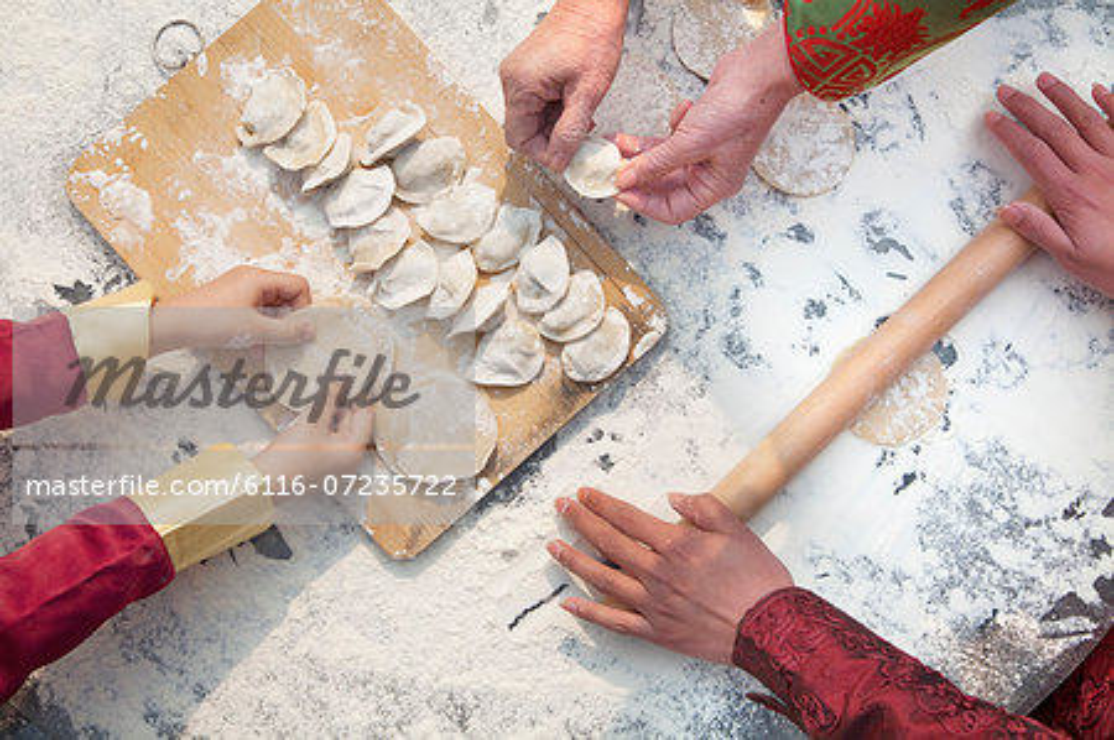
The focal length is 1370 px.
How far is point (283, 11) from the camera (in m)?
1.006
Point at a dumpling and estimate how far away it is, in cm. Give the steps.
Position in the image: (459, 214)
Endpoints: (422, 226), (496, 201)
Apparent size = √((496 - 422)² + (226 - 201)²) = 78 px
Actual size ≈ 5.7 cm
Depth = focal length × actual size / apparent size = 1370 × 5.7 / 78 = 100.1 cm
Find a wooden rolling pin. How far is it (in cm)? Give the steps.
Position in the image: (875, 367)
Endpoints: (729, 506), (1045, 204)
Apparent size = √((1045 - 729)² + (506 - 204)²) = 437 px
Actual size ≈ 31.4 cm
Depth = focal length × actual size / apparent size = 1370 × 31.4 / 437 = 98.4 cm
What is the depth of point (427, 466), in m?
0.983
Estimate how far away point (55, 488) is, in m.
1.008
